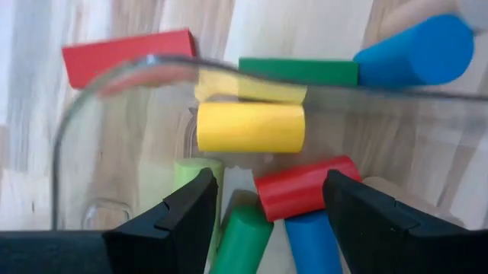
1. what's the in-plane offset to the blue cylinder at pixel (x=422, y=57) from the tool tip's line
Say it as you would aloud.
right: seven centimetres and up: five centimetres
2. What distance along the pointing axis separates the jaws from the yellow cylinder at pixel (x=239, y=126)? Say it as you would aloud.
three centimetres
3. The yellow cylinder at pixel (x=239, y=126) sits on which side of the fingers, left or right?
left
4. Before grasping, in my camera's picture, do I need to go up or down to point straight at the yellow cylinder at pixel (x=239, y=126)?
up
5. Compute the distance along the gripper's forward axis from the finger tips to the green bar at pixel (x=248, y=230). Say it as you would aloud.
two centimetres
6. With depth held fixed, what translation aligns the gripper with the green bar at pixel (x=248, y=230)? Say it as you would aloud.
left: one centimetre and down: four centimetres
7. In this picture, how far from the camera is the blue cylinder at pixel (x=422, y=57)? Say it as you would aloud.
ten centimetres
